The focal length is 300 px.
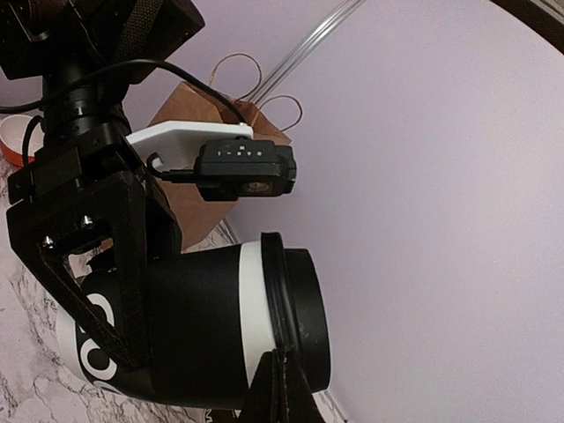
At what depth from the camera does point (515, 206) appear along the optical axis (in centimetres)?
48.4

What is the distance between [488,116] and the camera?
1.743 feet

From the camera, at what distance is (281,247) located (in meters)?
0.123

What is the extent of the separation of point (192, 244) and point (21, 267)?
14.37 inches

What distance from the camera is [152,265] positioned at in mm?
124

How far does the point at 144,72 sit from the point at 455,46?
742 millimetres

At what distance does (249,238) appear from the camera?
82.7cm

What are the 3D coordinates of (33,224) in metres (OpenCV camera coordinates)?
(-0.099, 0.006, 0.097)

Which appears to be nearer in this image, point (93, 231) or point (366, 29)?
point (93, 231)

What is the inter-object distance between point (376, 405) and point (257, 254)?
670mm

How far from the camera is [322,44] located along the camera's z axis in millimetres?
791

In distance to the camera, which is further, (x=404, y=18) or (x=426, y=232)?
(x=404, y=18)

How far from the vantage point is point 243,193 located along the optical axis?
17.2 cm

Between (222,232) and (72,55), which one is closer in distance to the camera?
(72,55)

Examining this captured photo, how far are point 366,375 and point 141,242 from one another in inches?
26.09

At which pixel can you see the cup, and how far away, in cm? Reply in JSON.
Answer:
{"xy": [211, 326], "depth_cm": 10.6}

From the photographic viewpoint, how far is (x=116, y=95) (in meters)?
0.159

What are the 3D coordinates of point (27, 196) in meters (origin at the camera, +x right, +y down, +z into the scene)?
(-0.109, -0.005, 0.104)
